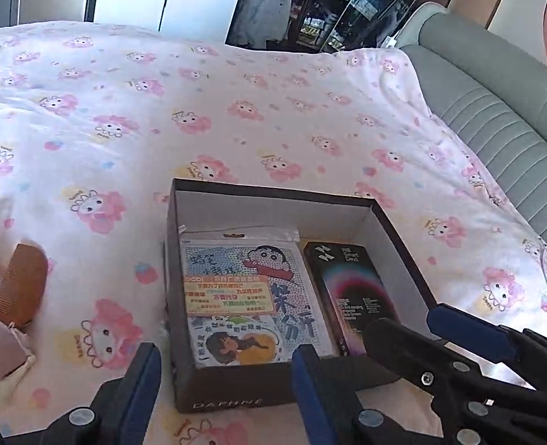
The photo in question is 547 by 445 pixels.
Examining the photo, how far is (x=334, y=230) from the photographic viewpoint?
0.52m

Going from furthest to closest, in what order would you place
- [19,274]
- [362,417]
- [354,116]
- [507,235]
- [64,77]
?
[354,116] > [64,77] > [507,235] > [19,274] > [362,417]

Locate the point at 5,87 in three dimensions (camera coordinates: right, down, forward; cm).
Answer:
(-58.5, -33.7, 55.9)

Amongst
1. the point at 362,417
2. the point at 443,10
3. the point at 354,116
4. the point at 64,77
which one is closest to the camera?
the point at 362,417

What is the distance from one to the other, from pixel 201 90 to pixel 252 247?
51.2 cm

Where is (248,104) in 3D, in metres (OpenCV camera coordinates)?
(-0.055, -0.295, 0.817)

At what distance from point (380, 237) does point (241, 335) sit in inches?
10.18

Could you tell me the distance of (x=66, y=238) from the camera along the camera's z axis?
0.37 m

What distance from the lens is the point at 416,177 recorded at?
0.72 meters

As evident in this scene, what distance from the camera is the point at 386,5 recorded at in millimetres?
1775

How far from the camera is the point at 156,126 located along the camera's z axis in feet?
2.01

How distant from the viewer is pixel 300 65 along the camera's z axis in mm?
1170

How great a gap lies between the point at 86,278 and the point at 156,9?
70.36 inches

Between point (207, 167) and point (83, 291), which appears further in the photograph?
point (207, 167)

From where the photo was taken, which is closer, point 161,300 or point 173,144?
point 161,300

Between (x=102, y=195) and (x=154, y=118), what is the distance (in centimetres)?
24.6

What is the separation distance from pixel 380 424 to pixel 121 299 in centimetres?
34.5

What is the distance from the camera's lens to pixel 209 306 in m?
0.35

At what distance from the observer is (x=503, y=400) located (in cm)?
8.3

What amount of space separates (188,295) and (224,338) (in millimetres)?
62

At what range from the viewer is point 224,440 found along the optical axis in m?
0.28

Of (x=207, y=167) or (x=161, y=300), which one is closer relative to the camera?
(x=161, y=300)

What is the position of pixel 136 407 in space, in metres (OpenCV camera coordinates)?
(-0.035, 0.048, 0.075)
